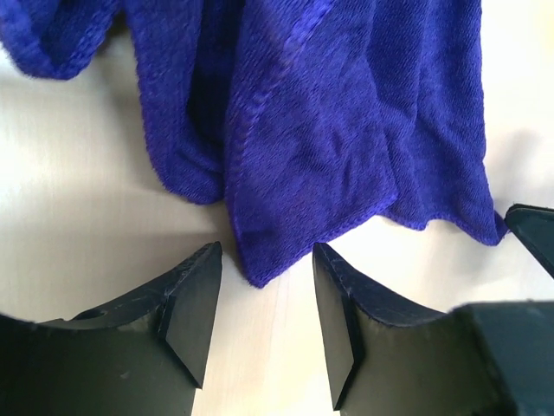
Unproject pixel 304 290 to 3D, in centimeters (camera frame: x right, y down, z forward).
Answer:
(1.4, 4.4, 19.2)

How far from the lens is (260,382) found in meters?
0.197

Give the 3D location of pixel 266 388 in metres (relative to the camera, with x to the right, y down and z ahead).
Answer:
(-0.008, 0.105, 0.200)

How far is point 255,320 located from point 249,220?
0.198 feet

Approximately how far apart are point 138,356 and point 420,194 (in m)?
0.180

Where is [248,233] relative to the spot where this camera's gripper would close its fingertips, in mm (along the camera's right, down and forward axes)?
(-8, -7, 6)

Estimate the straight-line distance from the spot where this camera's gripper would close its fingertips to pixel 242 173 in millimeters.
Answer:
35

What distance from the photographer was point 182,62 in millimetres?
92

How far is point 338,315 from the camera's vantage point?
0.092m

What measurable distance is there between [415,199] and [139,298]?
160 millimetres

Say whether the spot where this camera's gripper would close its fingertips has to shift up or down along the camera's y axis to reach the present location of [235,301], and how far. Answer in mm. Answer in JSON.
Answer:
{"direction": "down", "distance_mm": 28}

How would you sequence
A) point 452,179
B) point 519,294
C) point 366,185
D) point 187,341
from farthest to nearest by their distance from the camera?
point 519,294, point 452,179, point 366,185, point 187,341

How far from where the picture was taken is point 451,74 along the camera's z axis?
0.586ft

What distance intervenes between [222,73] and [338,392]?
0.369ft

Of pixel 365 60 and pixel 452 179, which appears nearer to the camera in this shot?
pixel 365 60

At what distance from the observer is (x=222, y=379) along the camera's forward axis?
18.1cm

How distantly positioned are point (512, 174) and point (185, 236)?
26.7 cm

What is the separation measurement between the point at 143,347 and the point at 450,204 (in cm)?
19.9

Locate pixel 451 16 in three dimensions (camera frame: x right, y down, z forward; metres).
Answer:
(0.085, -0.097, 0.166)

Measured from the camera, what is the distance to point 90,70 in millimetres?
111

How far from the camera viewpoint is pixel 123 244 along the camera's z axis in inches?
5.25

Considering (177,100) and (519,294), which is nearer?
(177,100)

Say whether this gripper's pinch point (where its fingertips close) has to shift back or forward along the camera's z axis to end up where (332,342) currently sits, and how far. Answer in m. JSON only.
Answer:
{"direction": "back", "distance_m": 0.048}

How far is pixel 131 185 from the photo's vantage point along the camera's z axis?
0.129m

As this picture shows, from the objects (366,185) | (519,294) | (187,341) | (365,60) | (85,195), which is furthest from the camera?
(519,294)

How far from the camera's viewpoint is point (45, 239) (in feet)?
0.391

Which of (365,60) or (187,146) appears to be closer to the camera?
(187,146)
